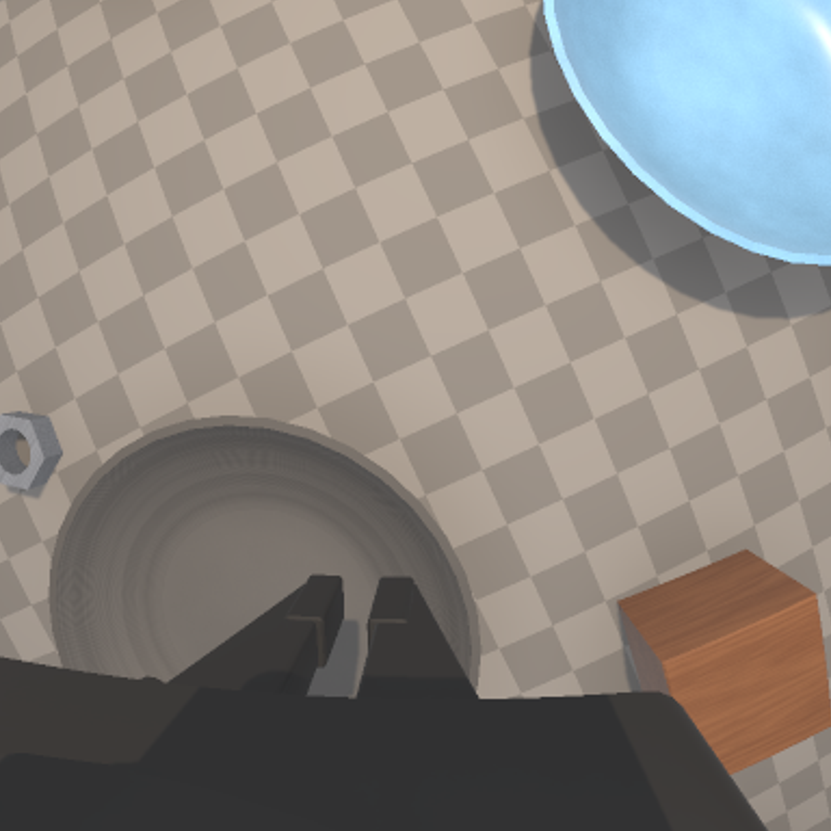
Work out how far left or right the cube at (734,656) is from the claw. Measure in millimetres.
104 mm right
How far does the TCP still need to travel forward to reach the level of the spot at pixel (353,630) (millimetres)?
77 mm
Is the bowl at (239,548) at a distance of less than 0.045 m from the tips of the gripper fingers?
No
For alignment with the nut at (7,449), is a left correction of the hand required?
Yes
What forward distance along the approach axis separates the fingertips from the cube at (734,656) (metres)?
0.029 m
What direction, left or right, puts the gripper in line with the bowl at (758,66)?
Right
